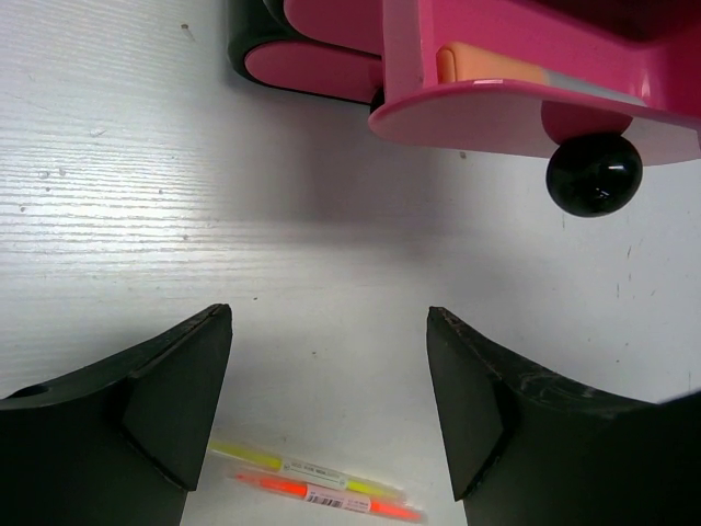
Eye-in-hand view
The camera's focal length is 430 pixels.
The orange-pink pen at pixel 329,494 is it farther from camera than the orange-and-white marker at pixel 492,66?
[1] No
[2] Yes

2

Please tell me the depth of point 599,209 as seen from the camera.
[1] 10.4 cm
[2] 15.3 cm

2

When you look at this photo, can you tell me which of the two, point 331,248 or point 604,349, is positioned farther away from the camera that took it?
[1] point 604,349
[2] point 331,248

1

